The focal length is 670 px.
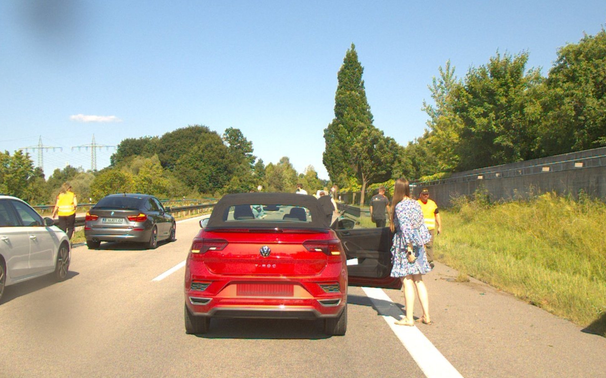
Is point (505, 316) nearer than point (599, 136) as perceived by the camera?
Yes

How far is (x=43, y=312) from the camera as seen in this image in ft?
28.3

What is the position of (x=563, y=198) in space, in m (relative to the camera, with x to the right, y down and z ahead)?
(7.63, 0.27, 19.85)

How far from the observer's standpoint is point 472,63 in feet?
101

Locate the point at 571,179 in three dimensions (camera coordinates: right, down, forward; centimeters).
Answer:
(828, -27, 2090)

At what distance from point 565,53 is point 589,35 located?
1248 millimetres

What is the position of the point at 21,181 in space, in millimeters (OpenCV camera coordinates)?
(-29876, -734, 71053)

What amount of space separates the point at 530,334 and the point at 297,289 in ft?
9.30

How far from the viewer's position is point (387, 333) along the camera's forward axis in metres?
7.65

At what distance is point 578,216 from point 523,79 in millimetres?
14260

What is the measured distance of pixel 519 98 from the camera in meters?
28.9

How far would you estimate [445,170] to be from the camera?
40.6 m

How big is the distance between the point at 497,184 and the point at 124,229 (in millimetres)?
16634

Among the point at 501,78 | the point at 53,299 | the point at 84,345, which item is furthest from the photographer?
the point at 501,78

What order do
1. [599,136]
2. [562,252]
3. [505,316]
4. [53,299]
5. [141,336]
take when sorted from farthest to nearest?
[599,136], [562,252], [53,299], [505,316], [141,336]

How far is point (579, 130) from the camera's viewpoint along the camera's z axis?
73.9 feet

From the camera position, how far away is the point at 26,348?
21.8 feet

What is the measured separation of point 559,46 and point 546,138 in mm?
4132

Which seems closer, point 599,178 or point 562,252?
point 562,252

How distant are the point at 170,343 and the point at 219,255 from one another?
0.99 meters

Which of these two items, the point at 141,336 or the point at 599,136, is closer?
the point at 141,336

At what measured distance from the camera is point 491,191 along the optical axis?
2894 centimetres

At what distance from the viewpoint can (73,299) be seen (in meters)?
9.73
